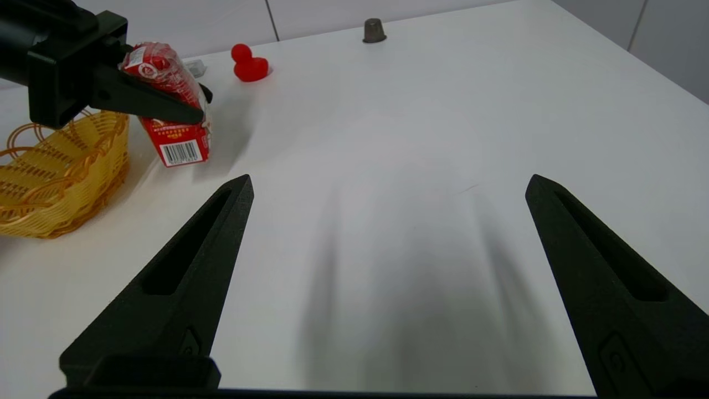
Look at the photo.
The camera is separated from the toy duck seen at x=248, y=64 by 47 cm.
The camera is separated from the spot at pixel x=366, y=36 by 51 cm.
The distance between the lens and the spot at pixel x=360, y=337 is 22 cm.
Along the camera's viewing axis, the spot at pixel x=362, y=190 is 30 cm out.
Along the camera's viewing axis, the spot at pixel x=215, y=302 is 10 cm out.
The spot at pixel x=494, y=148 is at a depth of 31 cm.
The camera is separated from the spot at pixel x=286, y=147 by 36 cm.
